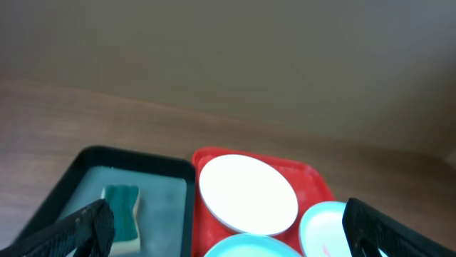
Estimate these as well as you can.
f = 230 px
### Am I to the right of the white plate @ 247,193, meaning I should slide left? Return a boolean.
False

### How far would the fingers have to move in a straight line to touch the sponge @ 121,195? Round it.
I estimate 28 centimeters.

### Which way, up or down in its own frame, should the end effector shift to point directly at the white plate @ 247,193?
Go down.

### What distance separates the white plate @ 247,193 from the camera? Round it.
It's roughly 43 centimeters from the lens.

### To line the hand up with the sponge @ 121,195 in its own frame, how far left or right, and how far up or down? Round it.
Shift 15 centimeters left and 15 centimeters down.

